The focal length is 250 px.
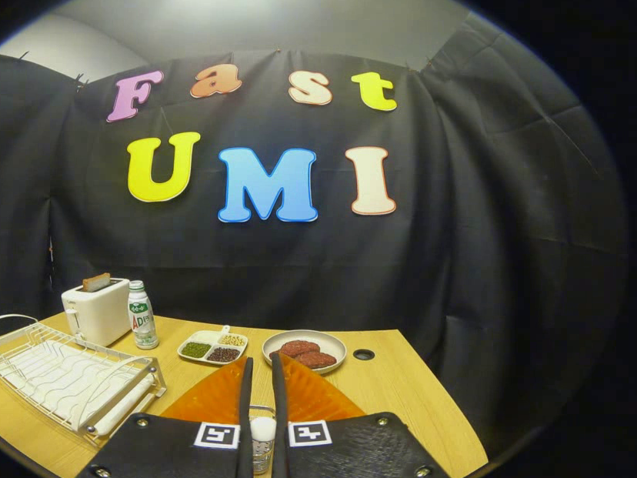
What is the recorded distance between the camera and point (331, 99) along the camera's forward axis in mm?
896

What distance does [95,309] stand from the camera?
38.4cm

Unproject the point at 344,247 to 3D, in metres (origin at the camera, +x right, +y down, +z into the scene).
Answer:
(0.091, 0.033, 0.884)

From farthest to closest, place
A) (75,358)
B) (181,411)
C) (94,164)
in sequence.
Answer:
(94,164), (75,358), (181,411)

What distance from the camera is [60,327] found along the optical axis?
397 millimetres

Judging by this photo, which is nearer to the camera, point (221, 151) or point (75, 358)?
point (75, 358)

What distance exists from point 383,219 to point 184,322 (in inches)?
30.70

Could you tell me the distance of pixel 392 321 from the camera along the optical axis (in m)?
0.877

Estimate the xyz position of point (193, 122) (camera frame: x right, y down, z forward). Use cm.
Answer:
(-45.0, -53.4, 79.5)

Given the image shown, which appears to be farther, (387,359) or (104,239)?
(104,239)

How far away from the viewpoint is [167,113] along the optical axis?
2.530ft

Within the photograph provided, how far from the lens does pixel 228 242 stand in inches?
32.41

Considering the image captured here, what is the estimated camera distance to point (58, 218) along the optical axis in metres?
0.621

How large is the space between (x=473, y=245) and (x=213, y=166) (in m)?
0.981

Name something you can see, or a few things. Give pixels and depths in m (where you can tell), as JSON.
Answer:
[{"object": "small bottle", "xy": [141, 315], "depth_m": 0.452}, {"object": "white toaster", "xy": [97, 310], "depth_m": 0.390}, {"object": "orange plate", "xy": [318, 397]}, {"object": "white wire dish rack", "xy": [63, 372]}, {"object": "basket", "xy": [261, 457]}]

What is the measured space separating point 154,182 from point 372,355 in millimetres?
962

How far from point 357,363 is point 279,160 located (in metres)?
0.770

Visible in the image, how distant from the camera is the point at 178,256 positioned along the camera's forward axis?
2.578 feet
